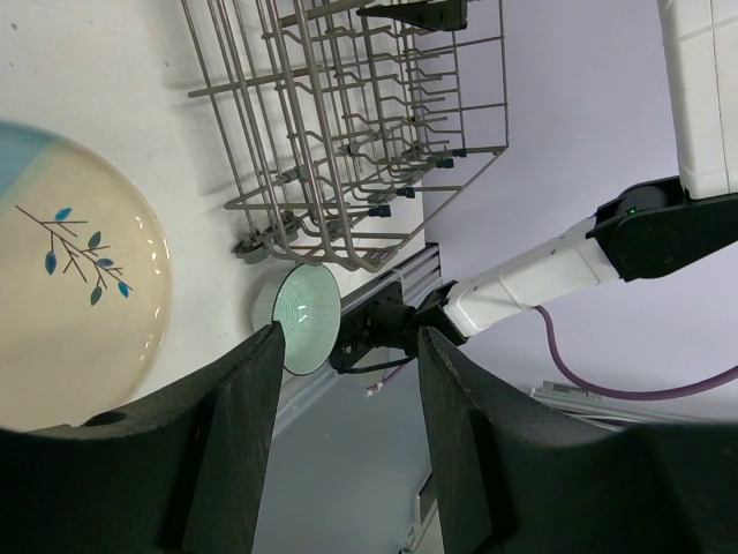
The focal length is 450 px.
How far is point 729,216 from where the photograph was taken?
0.357 metres

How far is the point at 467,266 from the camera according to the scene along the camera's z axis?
87.8 centimetres

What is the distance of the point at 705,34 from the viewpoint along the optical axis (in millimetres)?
324

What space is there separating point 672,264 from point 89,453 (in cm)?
46.1

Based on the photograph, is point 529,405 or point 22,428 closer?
point 529,405

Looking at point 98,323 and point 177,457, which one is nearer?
point 177,457

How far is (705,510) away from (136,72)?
1.311ft

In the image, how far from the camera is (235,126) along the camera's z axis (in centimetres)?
42.3

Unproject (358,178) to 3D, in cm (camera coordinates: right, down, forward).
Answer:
(-1.2, -12.6, 56.2)

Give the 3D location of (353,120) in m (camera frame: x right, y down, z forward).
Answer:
(-0.018, -0.202, 0.571)

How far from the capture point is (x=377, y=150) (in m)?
0.604

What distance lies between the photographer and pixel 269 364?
0.421 feet

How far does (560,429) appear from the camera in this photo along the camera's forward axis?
67mm

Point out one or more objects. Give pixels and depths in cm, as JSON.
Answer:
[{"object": "teal bowl", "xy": [296, 335], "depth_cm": 47.5}]

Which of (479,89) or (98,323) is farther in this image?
(479,89)

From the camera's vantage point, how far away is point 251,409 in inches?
4.33

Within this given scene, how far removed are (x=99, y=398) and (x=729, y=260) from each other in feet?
2.699
